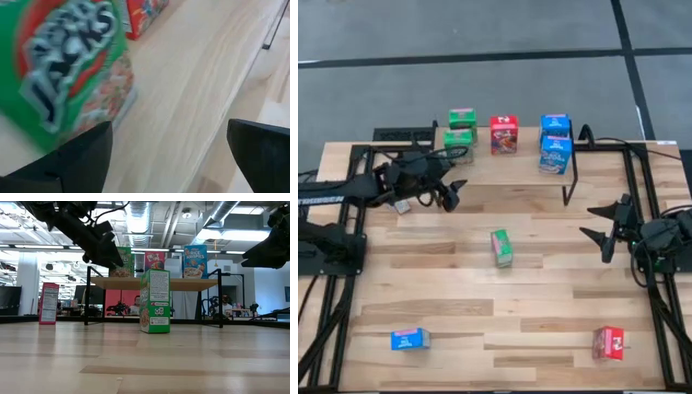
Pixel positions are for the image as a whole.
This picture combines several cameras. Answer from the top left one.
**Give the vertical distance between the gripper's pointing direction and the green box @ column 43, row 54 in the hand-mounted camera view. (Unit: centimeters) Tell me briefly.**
The green box @ column 43, row 54 is 3.7cm up.

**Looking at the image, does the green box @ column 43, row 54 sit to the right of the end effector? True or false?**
False.

